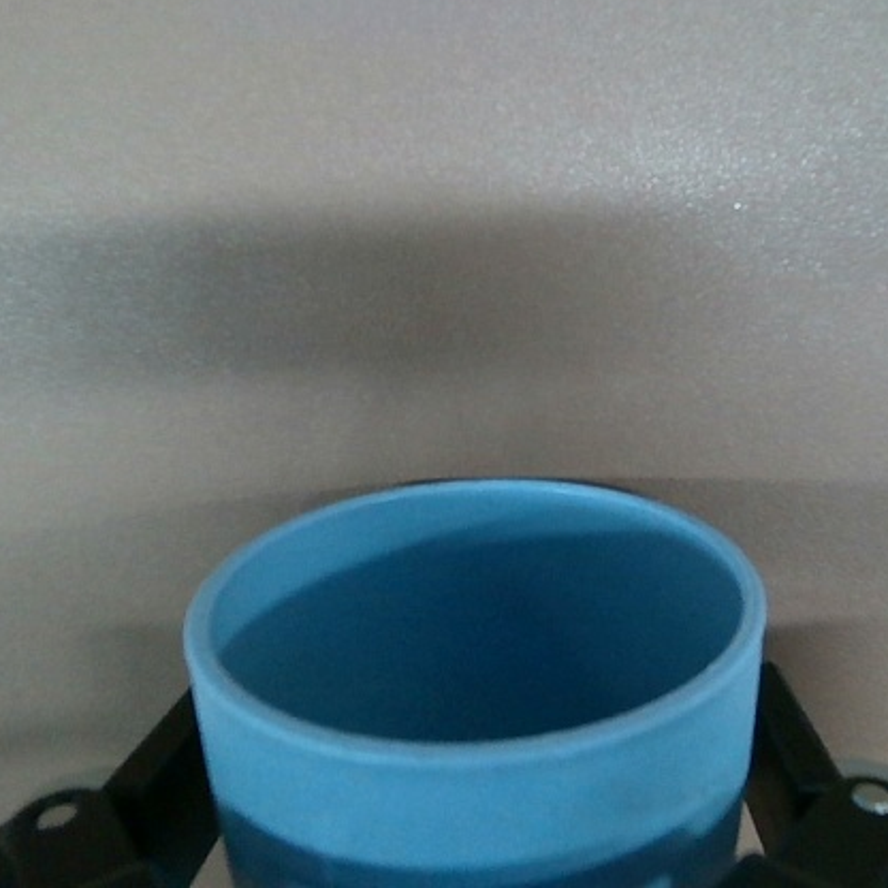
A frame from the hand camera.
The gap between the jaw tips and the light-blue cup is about 13 millimeters.
